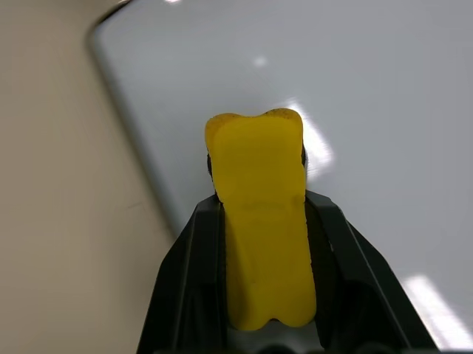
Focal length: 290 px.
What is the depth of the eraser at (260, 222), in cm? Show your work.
Actual size ≈ 5.8 cm
Edges: (252, 116), (268, 321)
Apparent size = √((268 - 252)² + (321 - 116)²) = 206 px
Depth = focal length × actual size / apparent size = 290 × 5.8 / 206 = 8.2 cm
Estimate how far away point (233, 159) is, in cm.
8.8
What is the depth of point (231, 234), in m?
0.082
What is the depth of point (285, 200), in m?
0.083
